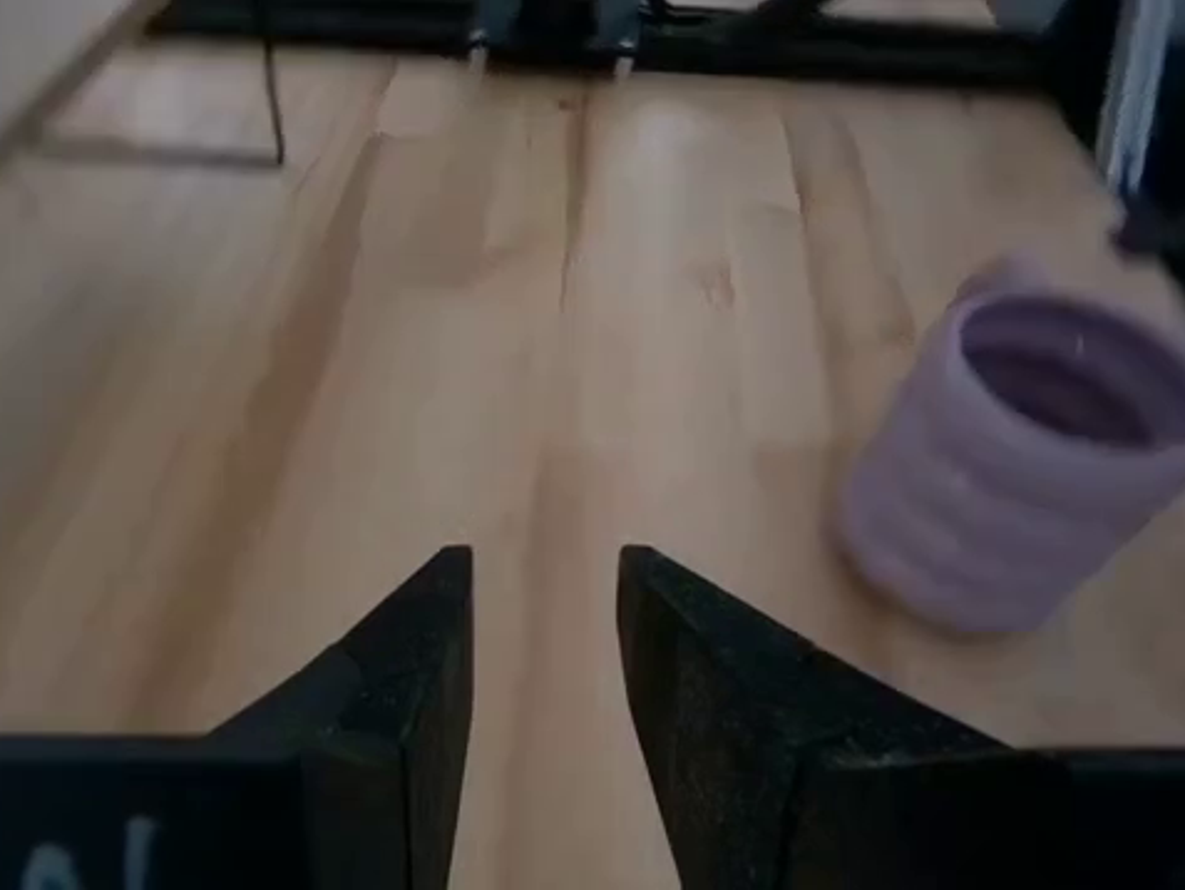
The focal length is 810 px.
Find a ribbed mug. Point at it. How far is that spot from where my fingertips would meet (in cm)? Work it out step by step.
Where the fingertips would meet: pixel (559, 590), depth ≈ 11.0 cm
Ribbed mug: pixel (1039, 456), depth ≈ 23.4 cm
Ahead = object depth − fingertip depth = 23.4 − 11.0 = 12.4 cm
Right of the fingertips ≈ 15.3 cm
Down from the fingertips ≈ -1.7 cm
Distance = √(ahead² + right² + down²) = √(12.4² + 15.3² + (-1.7)²) = 19.8 cm
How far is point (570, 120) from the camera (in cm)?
54.8
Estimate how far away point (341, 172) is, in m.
0.51
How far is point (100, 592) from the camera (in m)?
0.31
